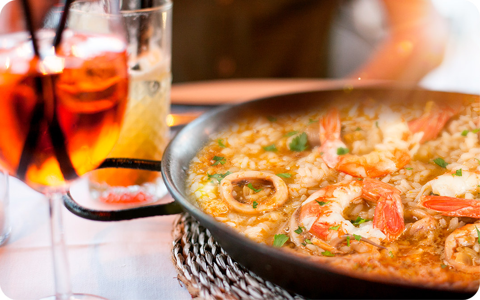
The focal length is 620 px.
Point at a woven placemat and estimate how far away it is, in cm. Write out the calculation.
Location: (216, 268)
Edge pixels: (174, 240), (303, 299)
Apparent span = √((303 − 174)² + (299 − 240)²) = 142 px
True span ≈ 8.8 cm
Depth = focal length × true span / apparent span = 620 × 8.8 / 142 = 38.4 cm
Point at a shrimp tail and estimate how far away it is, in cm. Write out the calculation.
Location: (330, 137)
Edge pixels: (330, 167), (331, 108)
Apparent span = √((331 − 330)² + (167 − 108)²) = 59 px
True span ≈ 4.5 cm
Depth = focal length × true span / apparent span = 620 × 4.5 / 59 = 47.3 cm
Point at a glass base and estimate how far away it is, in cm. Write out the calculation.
Location: (77, 297)
Edge pixels: (39, 299), (107, 299)
Apparent span = 107 − 39 = 68 px
True span ≈ 4.2 cm
Depth = focal length × true span / apparent span = 620 × 4.2 / 68 = 38.3 cm
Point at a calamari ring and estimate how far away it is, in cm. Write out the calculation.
Location: (260, 206)
Edge pixels: (219, 189), (288, 194)
Apparent span = √((288 − 219)² + (194 − 189)²) = 69 px
True span ≈ 4.5 cm
Depth = focal length × true span / apparent span = 620 × 4.5 / 69 = 40.4 cm
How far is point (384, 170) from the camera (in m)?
0.434
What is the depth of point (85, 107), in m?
0.342
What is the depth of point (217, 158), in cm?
46.4
